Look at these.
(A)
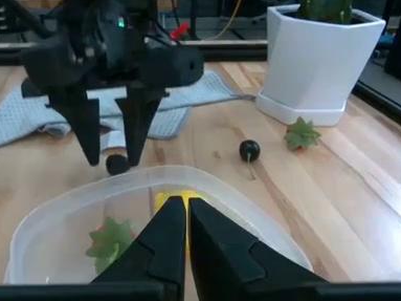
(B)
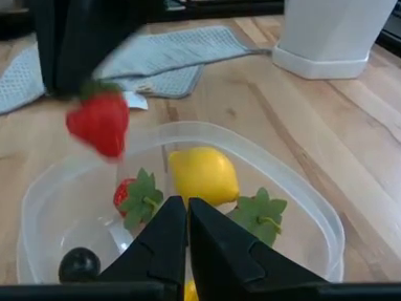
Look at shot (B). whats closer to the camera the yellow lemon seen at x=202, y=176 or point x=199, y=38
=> Should be the yellow lemon seen at x=202, y=176.
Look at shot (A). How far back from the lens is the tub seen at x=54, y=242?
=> 10.6 inches from the camera.
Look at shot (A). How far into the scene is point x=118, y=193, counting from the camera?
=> Approximately 10.7 inches.
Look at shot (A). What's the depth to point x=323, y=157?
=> Close to 16.7 inches.
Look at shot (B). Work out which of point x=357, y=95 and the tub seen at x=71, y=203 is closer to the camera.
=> Looks like the tub seen at x=71, y=203.
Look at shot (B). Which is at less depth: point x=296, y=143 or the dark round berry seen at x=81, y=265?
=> That would be the dark round berry seen at x=81, y=265.
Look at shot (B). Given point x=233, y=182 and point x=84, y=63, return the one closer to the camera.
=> Point x=84, y=63 is the nearer one.
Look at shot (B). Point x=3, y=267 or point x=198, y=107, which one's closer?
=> Point x=3, y=267 is nearer.
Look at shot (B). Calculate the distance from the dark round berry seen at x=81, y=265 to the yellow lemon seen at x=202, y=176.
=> Estimated: 3.8 inches.
